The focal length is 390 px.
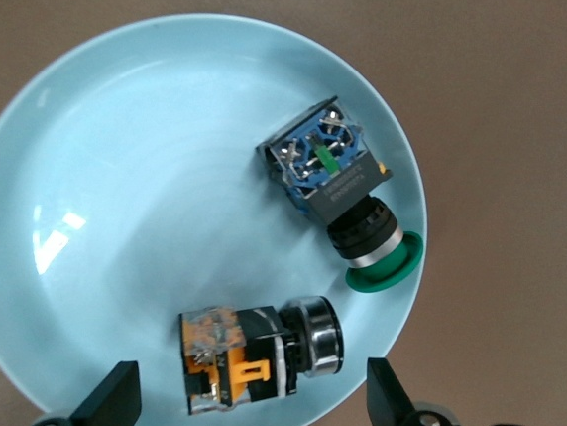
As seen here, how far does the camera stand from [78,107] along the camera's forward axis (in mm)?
146

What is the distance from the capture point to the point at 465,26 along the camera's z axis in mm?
187

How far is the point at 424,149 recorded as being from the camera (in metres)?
0.194

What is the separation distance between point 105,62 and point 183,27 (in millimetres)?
31

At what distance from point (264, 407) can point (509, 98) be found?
7.88 inches

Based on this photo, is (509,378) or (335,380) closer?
(335,380)

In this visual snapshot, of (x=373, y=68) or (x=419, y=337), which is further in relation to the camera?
(x=419, y=337)

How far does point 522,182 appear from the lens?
0.213m

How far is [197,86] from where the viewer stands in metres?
0.158

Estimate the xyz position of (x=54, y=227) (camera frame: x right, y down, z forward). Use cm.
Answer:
(-9.3, 0.6, 15.3)

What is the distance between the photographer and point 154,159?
159 millimetres

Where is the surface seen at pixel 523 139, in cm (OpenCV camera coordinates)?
(13.0, -4.0, 20.8)

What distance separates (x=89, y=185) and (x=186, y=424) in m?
0.116

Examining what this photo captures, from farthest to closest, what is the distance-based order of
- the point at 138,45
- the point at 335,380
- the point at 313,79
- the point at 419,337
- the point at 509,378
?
1. the point at 509,378
2. the point at 419,337
3. the point at 335,380
4. the point at 313,79
5. the point at 138,45

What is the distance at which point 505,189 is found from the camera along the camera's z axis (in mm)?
210

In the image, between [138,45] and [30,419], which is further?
[30,419]

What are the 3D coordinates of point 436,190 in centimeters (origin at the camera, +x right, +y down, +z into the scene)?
(7.9, -1.2, 19.9)

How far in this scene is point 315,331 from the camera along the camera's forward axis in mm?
157

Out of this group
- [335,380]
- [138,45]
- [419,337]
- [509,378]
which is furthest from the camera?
[509,378]

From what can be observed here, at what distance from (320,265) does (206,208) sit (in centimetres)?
6.2

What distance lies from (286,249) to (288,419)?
0.082 metres

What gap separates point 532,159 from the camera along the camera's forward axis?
21.2 cm

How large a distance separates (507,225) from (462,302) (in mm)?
50
